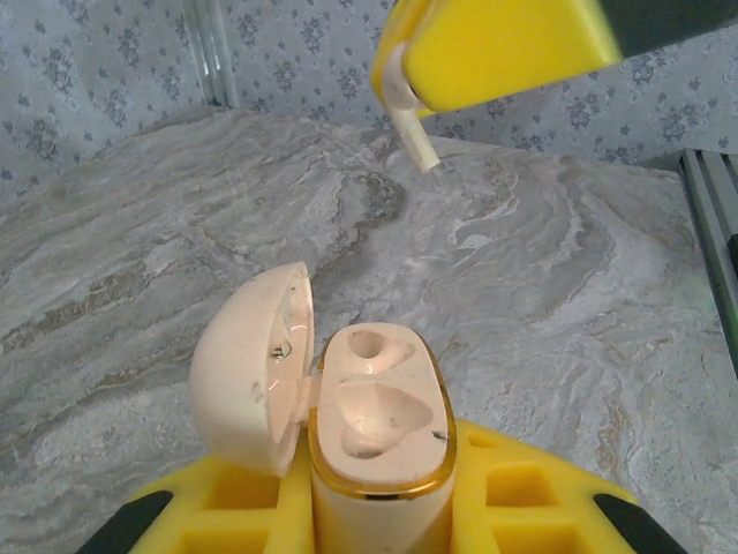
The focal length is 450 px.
How far from the camera would you say the surface at <611, 428> is? Use a full sentence.
The distance from the camera to the surface at <611, 428> comes out to 11.0 inches.

How far away from the viewer does the surface at <560, 260> sit? Use a full sentence.
The distance from the camera to the surface at <560, 260> comes out to 16.1 inches.

Compare the surface at <208, 284> with the surface at <185, 485>: which one is closer to the camera? Use a full sentence.
For the surface at <208, 284> versus the surface at <185, 485>, closer to the camera is the surface at <185, 485>.

In this picture, how far from the camera is the surface at <498, 398>? Use a full sentence.
The surface at <498, 398> sits 11.7 inches from the camera.

need distance the surface at <498, 398> to the surface at <185, 485>
Use a full sentence.
Taking depth into account, the surface at <498, 398> and the surface at <185, 485> are 10.3 inches apart.

camera to the surface at <442, 44> distance pls
Use a full sentence.
The camera is separated from the surface at <442, 44> by 3.6 inches.

